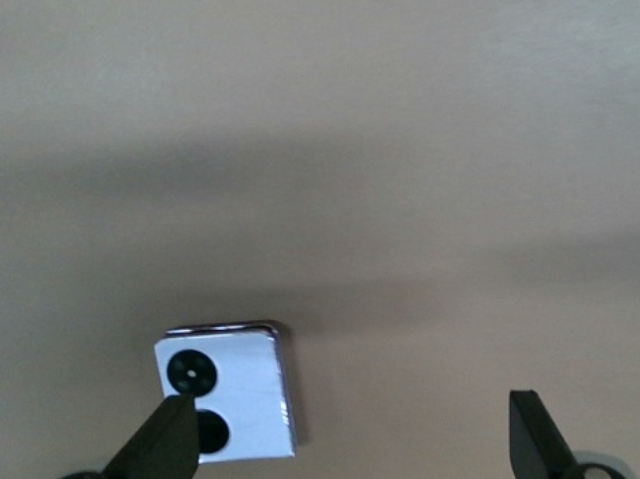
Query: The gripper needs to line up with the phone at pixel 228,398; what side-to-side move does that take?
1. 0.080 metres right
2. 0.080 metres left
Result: 2
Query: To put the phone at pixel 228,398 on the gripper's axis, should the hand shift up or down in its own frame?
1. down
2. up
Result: 1
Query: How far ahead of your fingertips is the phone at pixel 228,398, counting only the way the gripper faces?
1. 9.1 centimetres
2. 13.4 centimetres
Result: 2
